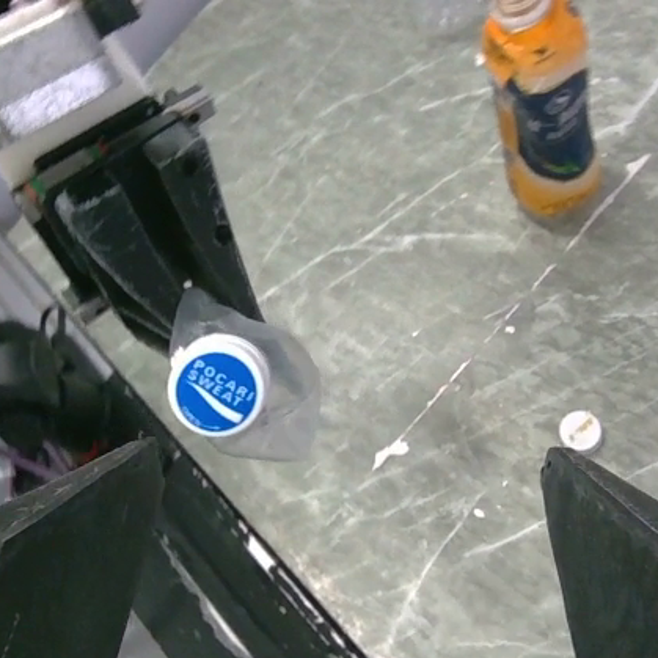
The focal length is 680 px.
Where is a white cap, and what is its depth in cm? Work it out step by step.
Pixel: (217, 377)
Opposite edges: (211, 435), (222, 334)
Size in pixels = sqrt((222 - 211)**2 + (435 - 334)**2) = 102 px
Real size ~ 3.1 cm
Distance = focal length * real size / size in pixels = 680 * 3.1 / 102 = 20.7 cm
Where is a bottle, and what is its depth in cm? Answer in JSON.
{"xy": [536, 38], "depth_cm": 36.9}
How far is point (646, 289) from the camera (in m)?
0.505
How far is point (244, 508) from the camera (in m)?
0.564
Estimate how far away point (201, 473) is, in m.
0.586
